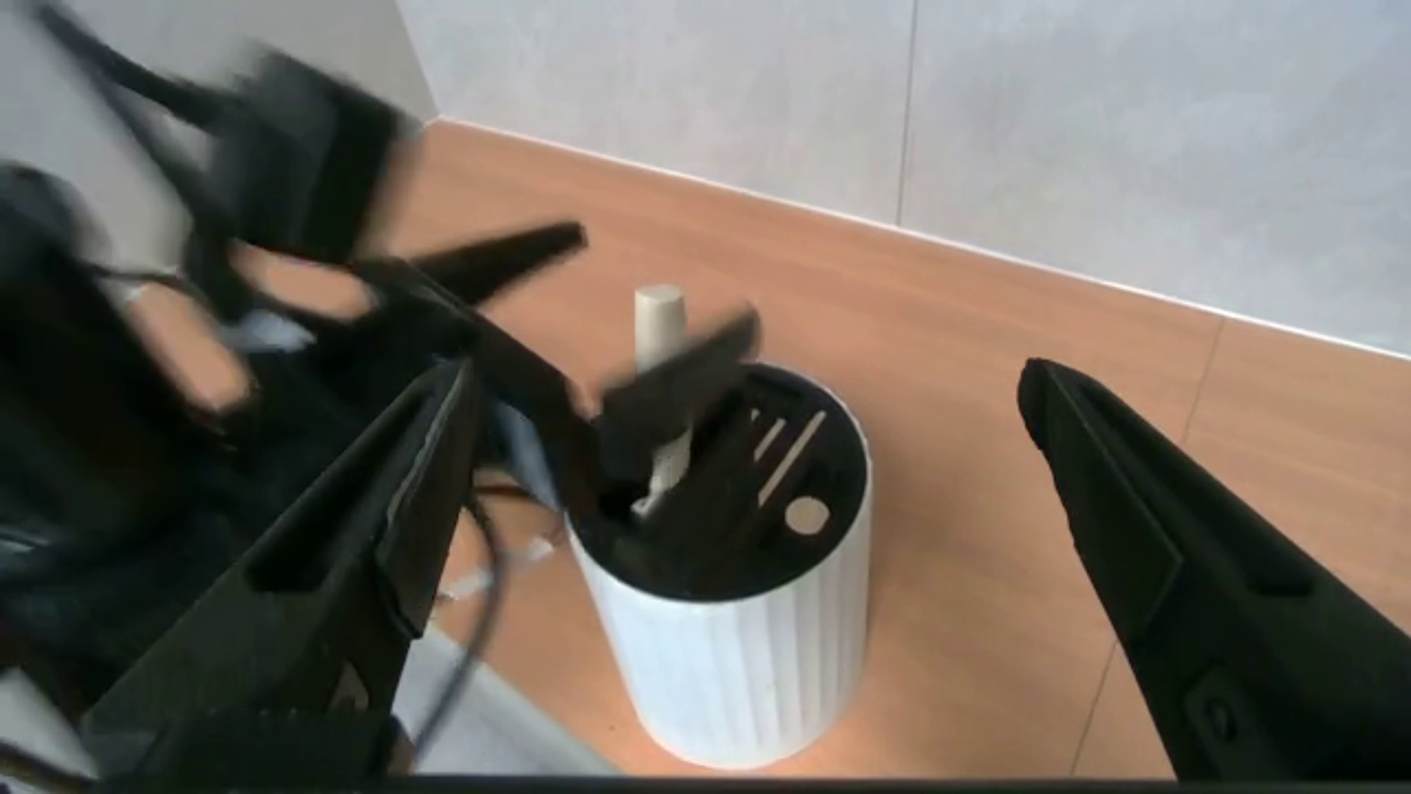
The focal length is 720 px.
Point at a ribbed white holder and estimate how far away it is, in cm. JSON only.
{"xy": [741, 669], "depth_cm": 31.9}
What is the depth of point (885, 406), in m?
0.61
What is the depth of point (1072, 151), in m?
0.61
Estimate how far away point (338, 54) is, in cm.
98.5
